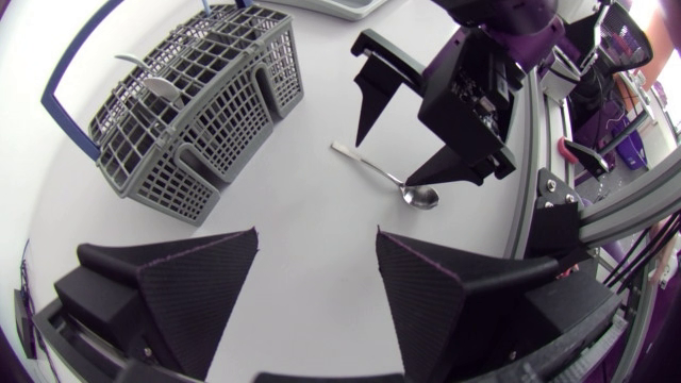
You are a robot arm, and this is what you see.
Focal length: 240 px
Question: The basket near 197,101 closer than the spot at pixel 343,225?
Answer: Yes

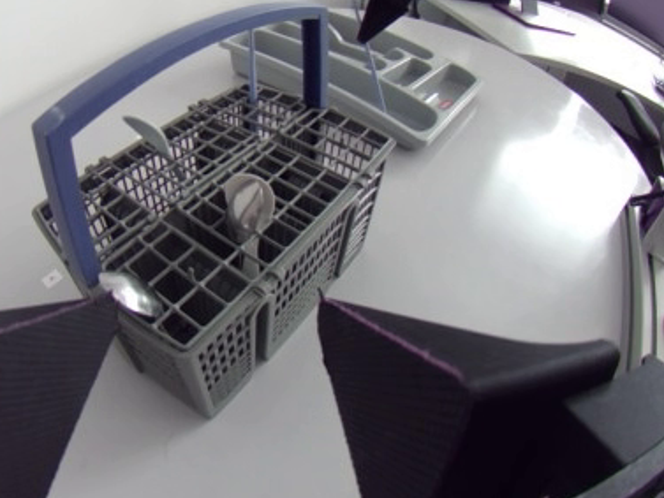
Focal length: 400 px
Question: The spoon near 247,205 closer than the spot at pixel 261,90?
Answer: Yes

